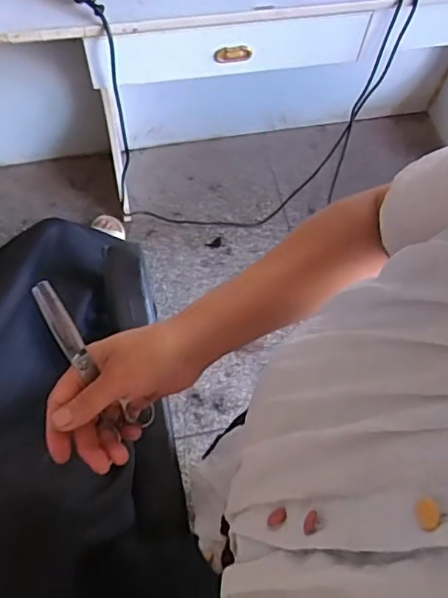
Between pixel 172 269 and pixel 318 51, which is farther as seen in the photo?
pixel 172 269

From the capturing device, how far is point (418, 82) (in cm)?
156.8

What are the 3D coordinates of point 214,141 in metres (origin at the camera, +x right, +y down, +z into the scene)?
(-0.032, -0.509, 1.695)

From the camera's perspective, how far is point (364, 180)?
5.358 feet

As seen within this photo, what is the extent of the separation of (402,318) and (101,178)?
1.470 meters

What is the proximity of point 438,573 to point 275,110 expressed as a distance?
5.229ft

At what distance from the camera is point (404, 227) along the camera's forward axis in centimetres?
37.6

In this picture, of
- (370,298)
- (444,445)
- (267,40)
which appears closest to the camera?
(444,445)

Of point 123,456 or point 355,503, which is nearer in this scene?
point 355,503

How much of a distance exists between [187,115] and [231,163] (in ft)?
0.667

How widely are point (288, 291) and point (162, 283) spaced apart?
108.7 cm

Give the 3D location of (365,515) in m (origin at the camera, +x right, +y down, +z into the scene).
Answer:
(0.059, 0.089, 0.236)

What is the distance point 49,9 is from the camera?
908mm

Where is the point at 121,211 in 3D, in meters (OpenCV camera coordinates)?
(-0.295, -0.252, 1.532)

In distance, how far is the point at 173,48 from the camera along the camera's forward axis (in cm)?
94.8

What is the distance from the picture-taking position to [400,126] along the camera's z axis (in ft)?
5.825

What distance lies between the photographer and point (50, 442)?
39.8 cm

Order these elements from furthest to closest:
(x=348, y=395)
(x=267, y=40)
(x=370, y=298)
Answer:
1. (x=267, y=40)
2. (x=370, y=298)
3. (x=348, y=395)

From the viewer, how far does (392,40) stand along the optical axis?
1.036 m

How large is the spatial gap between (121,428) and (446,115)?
1.707m

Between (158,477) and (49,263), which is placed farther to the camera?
(49,263)

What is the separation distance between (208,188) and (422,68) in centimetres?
70.3

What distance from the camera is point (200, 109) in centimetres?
157.1
